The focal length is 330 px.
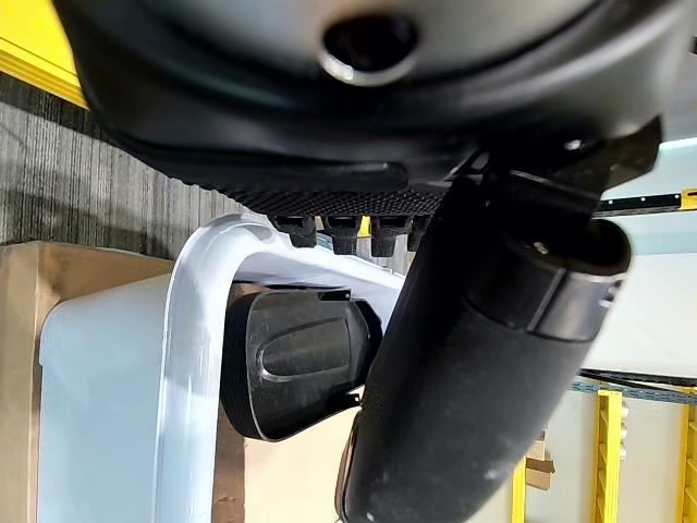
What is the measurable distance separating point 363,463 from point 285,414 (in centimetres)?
29.0

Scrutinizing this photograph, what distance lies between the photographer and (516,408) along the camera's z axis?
74 millimetres

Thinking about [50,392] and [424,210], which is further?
[50,392]

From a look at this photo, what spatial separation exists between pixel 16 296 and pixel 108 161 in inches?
11.05

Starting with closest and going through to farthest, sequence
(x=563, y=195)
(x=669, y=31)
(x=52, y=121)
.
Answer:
(x=669, y=31)
(x=563, y=195)
(x=52, y=121)

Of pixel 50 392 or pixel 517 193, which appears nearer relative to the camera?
pixel 517 193

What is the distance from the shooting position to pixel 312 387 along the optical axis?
38.6cm

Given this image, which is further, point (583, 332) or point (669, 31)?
point (583, 332)

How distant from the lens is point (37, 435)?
1.286ft

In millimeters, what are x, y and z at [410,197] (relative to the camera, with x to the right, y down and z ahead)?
(12, -20, 84)

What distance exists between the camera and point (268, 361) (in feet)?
1.08

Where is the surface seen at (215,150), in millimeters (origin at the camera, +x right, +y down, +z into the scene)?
(-28, -23, 61)

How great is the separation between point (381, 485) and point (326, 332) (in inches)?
12.42

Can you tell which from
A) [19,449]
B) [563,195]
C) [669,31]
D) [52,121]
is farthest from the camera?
[52,121]

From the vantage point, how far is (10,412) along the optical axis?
1.404 feet

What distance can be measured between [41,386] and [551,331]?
0.55m

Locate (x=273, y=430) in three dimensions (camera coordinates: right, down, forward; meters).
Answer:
(-0.092, 0.159, 0.336)

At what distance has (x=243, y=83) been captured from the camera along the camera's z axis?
0.170 feet

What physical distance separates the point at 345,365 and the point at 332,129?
1.342 feet

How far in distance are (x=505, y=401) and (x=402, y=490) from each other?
0.125 feet

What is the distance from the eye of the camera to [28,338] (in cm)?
41.3

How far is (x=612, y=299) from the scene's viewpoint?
6.5 cm

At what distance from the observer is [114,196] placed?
0.59 metres
